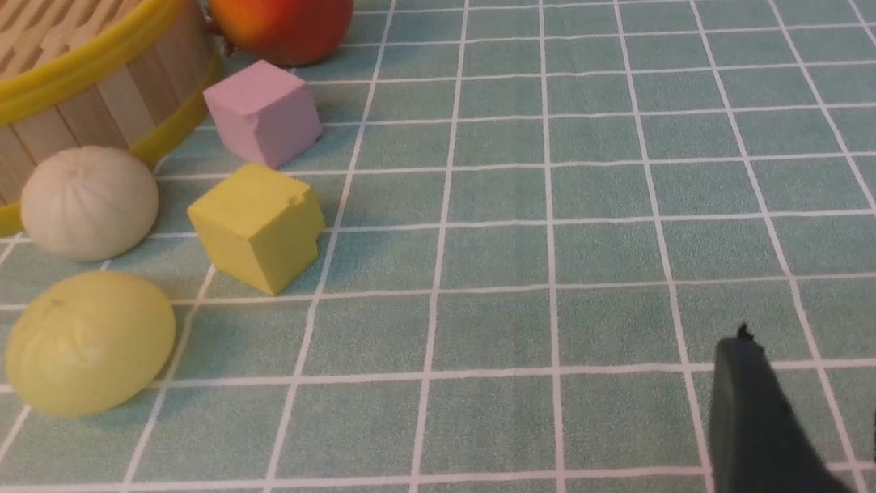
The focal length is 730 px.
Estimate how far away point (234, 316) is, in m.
0.290
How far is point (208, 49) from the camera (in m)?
0.392
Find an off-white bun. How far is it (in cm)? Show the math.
Pixel: (89, 204)
Opposite edges: (89, 146), (89, 261)
Apparent size = 261 - 146 = 115 px
Actual size ≈ 4.8 cm
Depth = focal length · actual size / apparent size = 730 · 4.8 / 115 = 30.5 cm
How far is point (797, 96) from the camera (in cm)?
38.2
